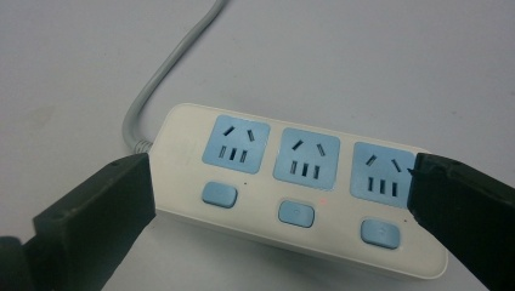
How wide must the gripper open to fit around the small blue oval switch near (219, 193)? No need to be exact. The estimated width of the small blue oval switch near (219, 193) is 0.01 meters.
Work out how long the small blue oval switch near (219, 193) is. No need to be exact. The longest visible dimension of the small blue oval switch near (219, 193) is 0.02 meters.
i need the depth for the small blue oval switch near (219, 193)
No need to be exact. Measured from the camera, the small blue oval switch near (219, 193) is 0.14 meters away.
